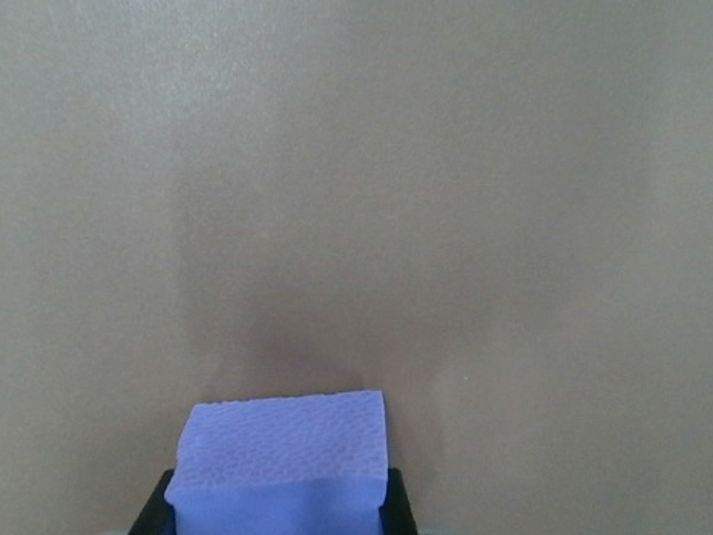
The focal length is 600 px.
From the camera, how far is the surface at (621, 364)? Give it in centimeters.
About 19.9 centimeters
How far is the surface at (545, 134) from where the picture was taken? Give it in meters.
About 0.185 meters
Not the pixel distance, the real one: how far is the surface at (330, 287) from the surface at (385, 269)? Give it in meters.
About 0.018 meters
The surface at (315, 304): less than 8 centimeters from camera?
No
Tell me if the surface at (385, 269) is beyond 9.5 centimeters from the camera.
Yes
